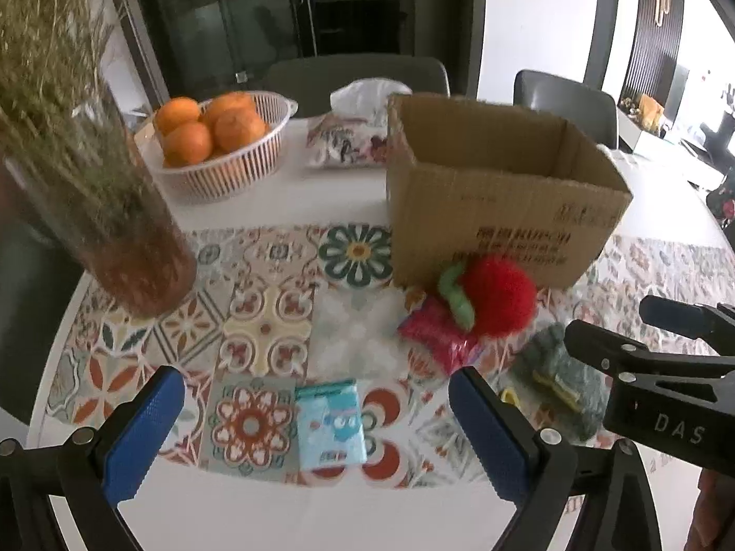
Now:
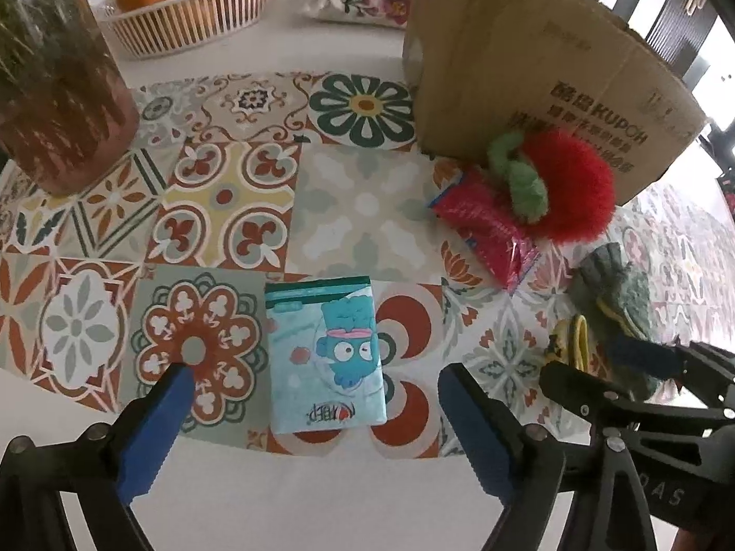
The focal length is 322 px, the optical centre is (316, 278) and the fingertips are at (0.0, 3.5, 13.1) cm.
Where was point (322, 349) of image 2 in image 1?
[327, 421]
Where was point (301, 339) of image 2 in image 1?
[315, 416]
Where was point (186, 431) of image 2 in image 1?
[246, 474]
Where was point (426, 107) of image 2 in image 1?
[397, 253]
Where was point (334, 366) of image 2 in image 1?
[334, 430]
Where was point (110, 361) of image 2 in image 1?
[193, 433]
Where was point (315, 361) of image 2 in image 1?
[323, 428]
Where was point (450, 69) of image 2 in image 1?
[401, 239]
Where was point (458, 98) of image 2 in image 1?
[413, 251]
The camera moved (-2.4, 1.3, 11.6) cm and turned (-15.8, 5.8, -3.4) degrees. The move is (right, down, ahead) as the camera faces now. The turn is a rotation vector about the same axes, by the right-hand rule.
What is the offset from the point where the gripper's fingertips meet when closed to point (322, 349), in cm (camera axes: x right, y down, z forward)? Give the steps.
In image 1: (327, 421)
Lens distortion: small
Corrected for the turn = (327, 421) rotated by (15.8, -5.8, 3.4) degrees = (289, 324)
Disparity in x = 289 - 322 = -33 px
Pixels from centre = 289 - 316 = -27 px
Depth = (focal length · move right - pixels from centre · move ahead) / disparity = (322 · (-2.4) - (-27) · 11.6) / (-33) = (-772.8 - (-313.2)) / (-33) = -459.6 / (-33) = 13.9 cm
Right of the camera = (x - centre x) · depth / focal length = (322 - 316) · 13.9 / 322 = 0.3 cm
Down from the camera = (y - centre y) · depth / focal length = (349 - 278) · 13.9 / 322 = 3.1 cm
Offset = (right, down, depth) - fingertips = (0.3, 3.1, 13.9) - (0.0, 3.5, 13.1) = (0.3, -0.4, 0.8) cm
Would the fingertips close on that exact spot? maybe
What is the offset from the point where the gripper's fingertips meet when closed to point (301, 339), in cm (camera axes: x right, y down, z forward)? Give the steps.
In image 1: (315, 416)
Lens distortion: small
Corrected for the turn = (315, 416) rotated by (15.8, -5.8, 3.4) degrees = (278, 319)
Disparity in x = 278 - 301 = -23 px
Pixels from centre = 278 - 316 = -38 px
Depth = (focal length · move right - pixels from centre · move ahead) / disparity = (322 · (-2.4) - (-38) · 11.6) / (-23) = (-772.8 - (-440.8)) / (-23) = -332 / (-23) = 14.4 cm
Right of the camera = (x - centre x) · depth / focal length = (301 - 316) · 14.4 / 322 = -0.7 cm
Down from the camera = (y - centre y) · depth / focal length = (339 - 278) · 14.4 / 322 = 2.7 cm
Offset = (right, down, depth) - fingertips = (-0.7, 2.7, 14.4) - (0.0, 3.5, 13.1) = (-0.7, -0.8, 1.3) cm
Would the fingertips close on that exact spot? maybe
